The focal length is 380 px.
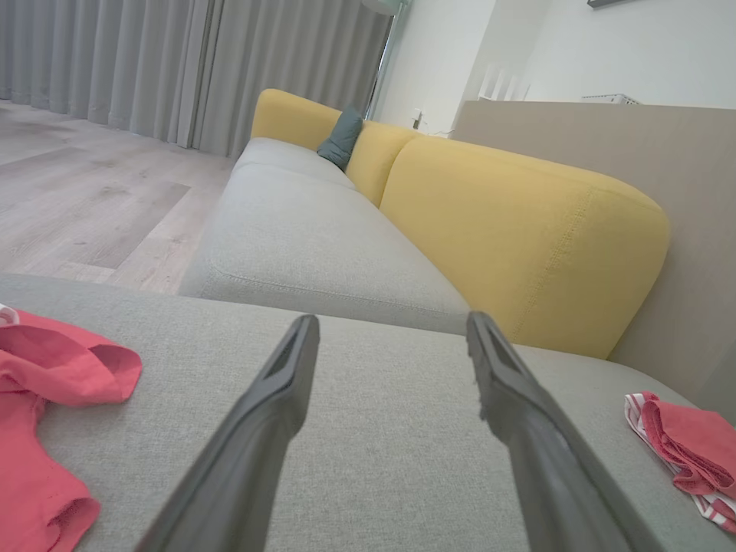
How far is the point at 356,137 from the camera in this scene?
2358 millimetres

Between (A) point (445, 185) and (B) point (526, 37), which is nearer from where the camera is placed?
(A) point (445, 185)

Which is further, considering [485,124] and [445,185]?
[485,124]

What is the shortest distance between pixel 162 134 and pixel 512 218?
3.412m

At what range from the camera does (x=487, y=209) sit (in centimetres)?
89.4

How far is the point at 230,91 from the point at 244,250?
3.207m

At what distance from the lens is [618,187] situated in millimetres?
691

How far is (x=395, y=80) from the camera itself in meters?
2.950

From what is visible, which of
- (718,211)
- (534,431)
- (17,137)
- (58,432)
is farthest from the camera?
(17,137)

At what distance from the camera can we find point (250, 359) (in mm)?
352

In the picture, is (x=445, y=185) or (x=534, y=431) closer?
(x=534, y=431)

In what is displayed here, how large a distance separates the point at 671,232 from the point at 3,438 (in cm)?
105.3

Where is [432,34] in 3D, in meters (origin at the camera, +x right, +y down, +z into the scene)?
(0.409, -1.522, 2.370)

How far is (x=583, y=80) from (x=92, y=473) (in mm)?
1848

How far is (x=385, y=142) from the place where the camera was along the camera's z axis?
1.848 m

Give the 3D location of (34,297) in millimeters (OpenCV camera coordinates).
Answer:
(-321, 21, 367)

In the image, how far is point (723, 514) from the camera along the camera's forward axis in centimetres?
31.2

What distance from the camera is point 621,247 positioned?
688 mm

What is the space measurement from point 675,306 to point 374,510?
0.812 metres

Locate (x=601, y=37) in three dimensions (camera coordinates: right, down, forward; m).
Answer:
(0.908, -0.931, 1.409)

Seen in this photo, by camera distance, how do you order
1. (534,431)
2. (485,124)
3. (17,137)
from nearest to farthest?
(534,431) → (485,124) → (17,137)

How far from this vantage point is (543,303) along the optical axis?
0.717m

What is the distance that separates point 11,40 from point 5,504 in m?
4.062
